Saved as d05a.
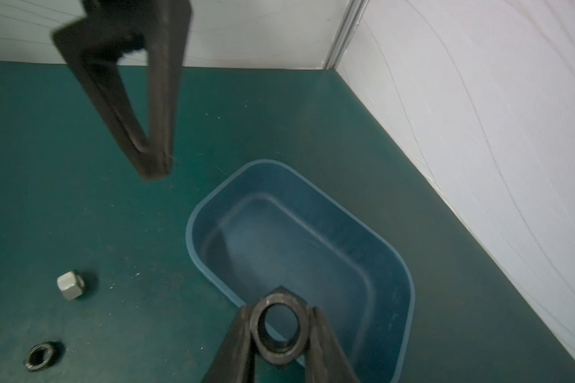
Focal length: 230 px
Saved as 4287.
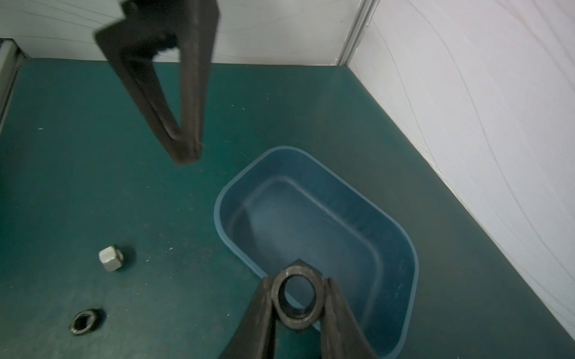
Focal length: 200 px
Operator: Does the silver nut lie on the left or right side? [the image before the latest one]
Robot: Left
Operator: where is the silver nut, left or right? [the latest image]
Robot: Left
